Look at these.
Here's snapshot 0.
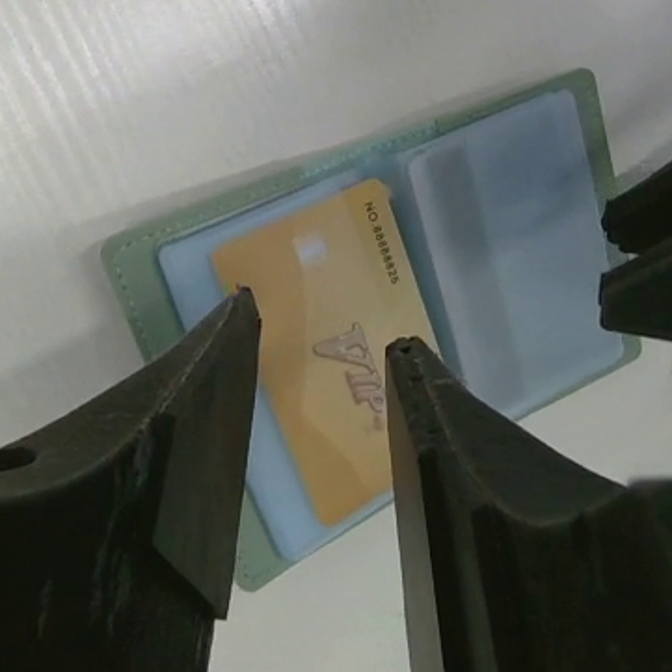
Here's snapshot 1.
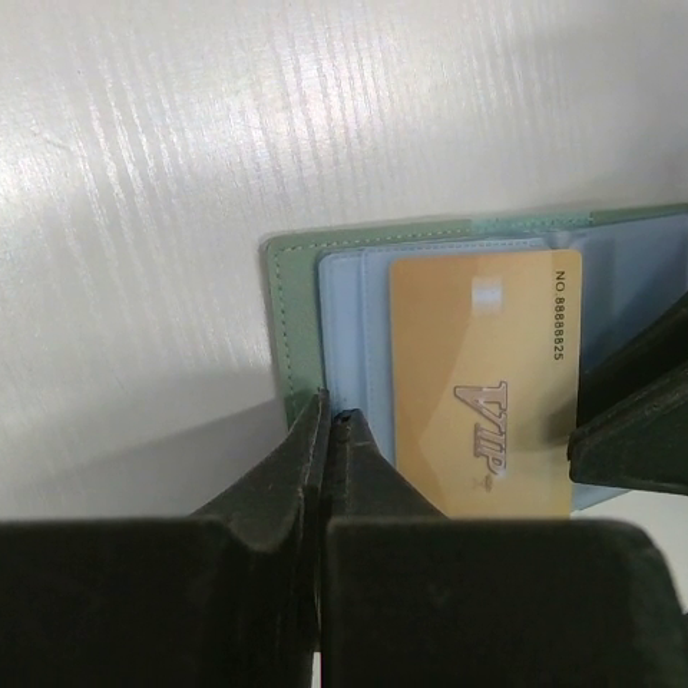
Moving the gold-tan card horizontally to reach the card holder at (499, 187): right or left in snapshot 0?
right

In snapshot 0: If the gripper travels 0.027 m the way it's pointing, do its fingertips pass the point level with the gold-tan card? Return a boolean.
False

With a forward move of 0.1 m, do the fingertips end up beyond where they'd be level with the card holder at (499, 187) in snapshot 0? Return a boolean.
True

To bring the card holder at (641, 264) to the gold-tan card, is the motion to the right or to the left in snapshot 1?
left

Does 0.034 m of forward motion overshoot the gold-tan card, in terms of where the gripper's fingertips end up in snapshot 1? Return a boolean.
True

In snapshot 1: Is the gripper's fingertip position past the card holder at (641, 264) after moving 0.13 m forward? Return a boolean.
True

